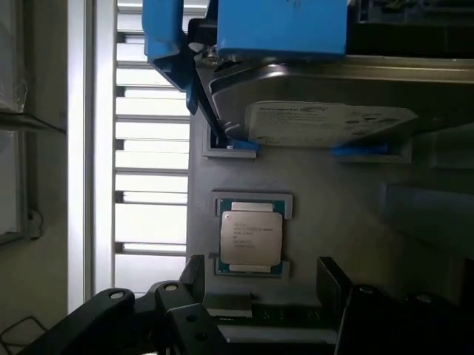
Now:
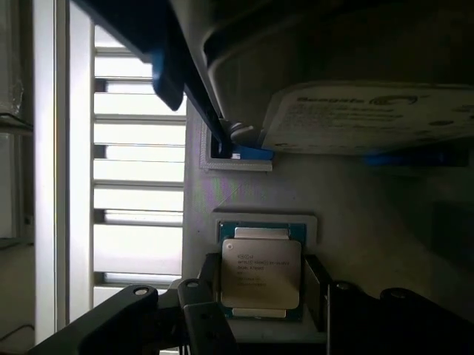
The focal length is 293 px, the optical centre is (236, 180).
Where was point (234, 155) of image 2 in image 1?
[228, 147]
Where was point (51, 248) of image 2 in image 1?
[80, 223]
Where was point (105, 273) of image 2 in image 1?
[124, 244]
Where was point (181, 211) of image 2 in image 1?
[186, 192]
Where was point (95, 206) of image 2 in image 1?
[116, 189]
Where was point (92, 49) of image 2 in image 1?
[115, 62]
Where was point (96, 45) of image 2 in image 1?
[118, 59]
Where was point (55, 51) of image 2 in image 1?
[84, 64]
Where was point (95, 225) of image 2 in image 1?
[116, 204]
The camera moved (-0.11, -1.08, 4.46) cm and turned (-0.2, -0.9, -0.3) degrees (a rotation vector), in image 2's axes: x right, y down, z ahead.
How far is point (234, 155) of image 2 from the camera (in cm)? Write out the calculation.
Same point in image 1: (228, 147)
Lens distortion: small
With the camera's turn undone = (228, 147) rotated by (0.2, 0.9, 0.3) degrees = (233, 146)
Shift in y = 146 - 155 = -9 px, too small to triangulate
Estimated depth: about 16.0 cm
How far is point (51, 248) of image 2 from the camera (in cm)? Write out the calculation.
Same point in image 1: (80, 223)
Lens distortion: small
With the camera's turn undone = (80, 223) rotated by (0.2, 0.9, 0.3) degrees = (86, 221)
Shift in x = 86 - 51 = 35 px
Pixels from centre = 86 - 236 = -150 px
Depth = (focal length * move right - pixels from centre * move ahead) / shift = (293 * (-0.11) - (-150) * 4.46) / 35 = (-32.23 - (-669)) / 35 = 636.77 / 35 = 18.2 cm
